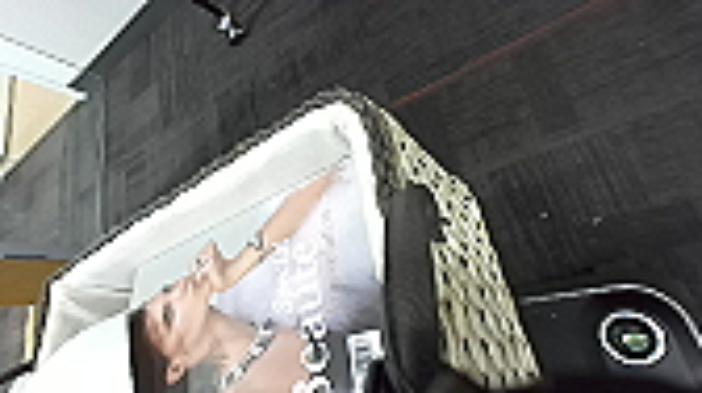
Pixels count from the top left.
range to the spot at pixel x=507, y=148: 29.4 in.
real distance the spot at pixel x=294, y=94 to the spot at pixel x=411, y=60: 14.8 in.
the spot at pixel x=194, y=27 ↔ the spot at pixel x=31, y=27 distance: 29.3 in.
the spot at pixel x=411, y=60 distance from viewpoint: 35.6 in.
